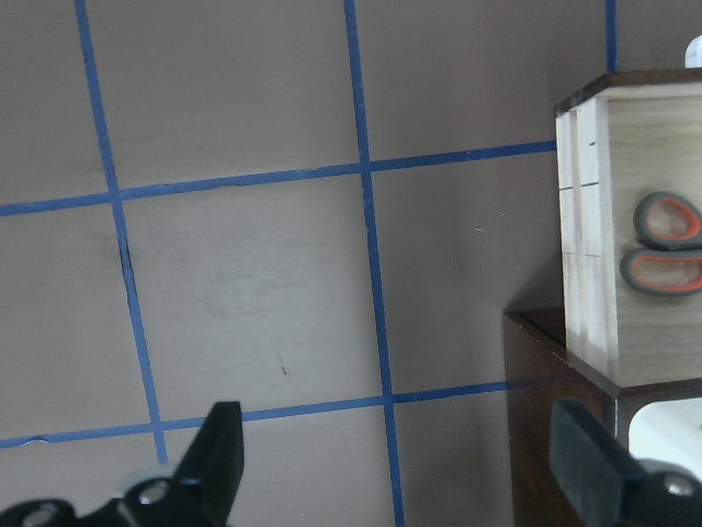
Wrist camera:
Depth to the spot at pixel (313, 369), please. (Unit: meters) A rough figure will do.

About 0.51 m from the camera.

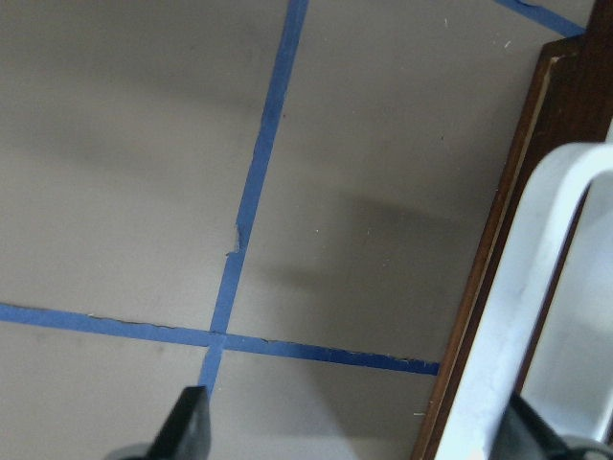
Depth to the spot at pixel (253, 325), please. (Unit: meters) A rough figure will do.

About 0.27 m from the camera.

